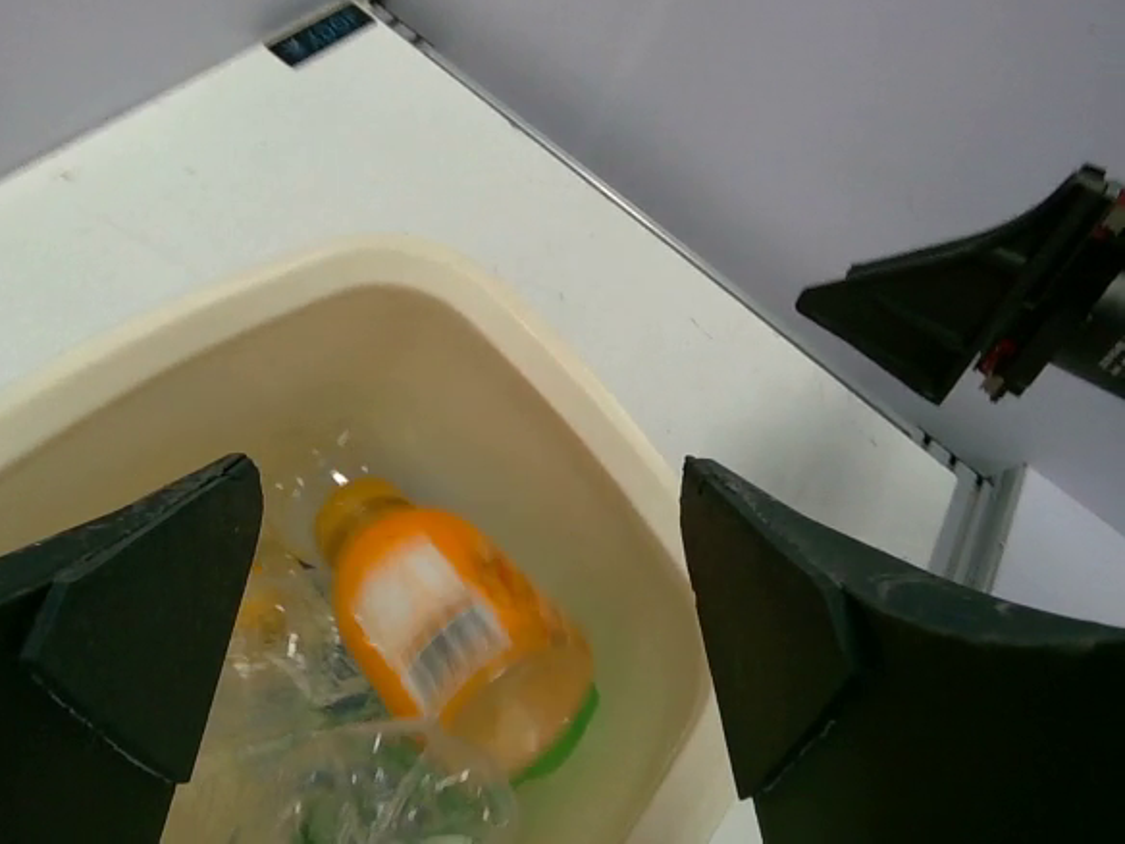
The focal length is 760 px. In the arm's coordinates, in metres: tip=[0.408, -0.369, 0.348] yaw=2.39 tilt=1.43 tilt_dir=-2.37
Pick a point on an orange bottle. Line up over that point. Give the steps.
Orange bottle: pixel (451, 623)
Going straight down, the gripper lands at: (323, 681)
Error right in the picture: about 0.028 m
Error up in the picture: about 0.000 m
Picture right, in the arm's axes = (cos(yaw), sin(yaw)) = (cos(2.39), sin(2.39)) = (-0.731, 0.683)
Picture up, in the arm's axes = (-sin(yaw), cos(yaw)) = (-0.683, -0.731)
Move = error right * picture right + error up * picture up = 0.028 * (-0.731, 0.683) + 0.000 * (-0.683, -0.731) = (-0.020, 0.019) m
New position = tip + move = (0.408, -0.369) + (-0.020, 0.019) = (0.388, -0.350) m
Distance to move = sqrt((-0.020)^2 + 0.019^2) = 0.028 m
Lined up before the move (within 0.02 m)? 0.028 >= 0.02, so no
